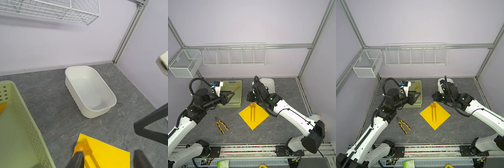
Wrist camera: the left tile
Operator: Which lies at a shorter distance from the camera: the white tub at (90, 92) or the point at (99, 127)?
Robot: the point at (99, 127)
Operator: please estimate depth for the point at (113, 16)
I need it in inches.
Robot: 26.7 in
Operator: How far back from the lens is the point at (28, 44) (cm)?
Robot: 54.8 cm
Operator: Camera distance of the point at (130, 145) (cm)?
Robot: 45.9 cm
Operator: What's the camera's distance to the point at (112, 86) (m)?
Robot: 0.685 m
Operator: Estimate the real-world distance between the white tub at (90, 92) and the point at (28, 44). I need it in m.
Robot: 0.315 m
